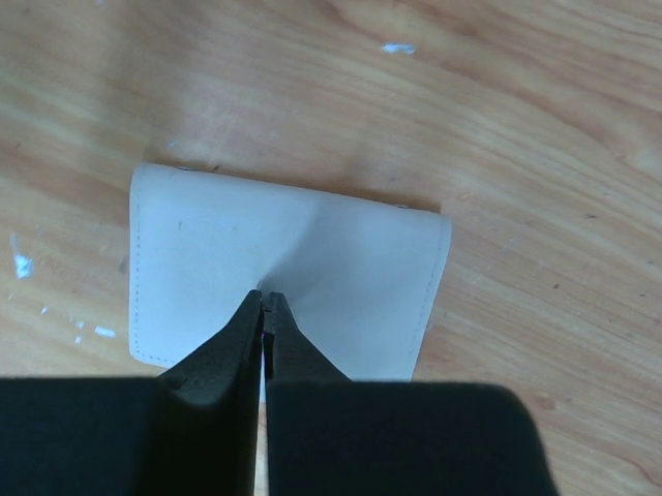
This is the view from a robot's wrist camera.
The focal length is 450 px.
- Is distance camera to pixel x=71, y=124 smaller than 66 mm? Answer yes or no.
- no
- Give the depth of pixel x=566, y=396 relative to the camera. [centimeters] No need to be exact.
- About 18 cm from the camera.
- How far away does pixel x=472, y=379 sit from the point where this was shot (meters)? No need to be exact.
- Roughly 0.18 m.
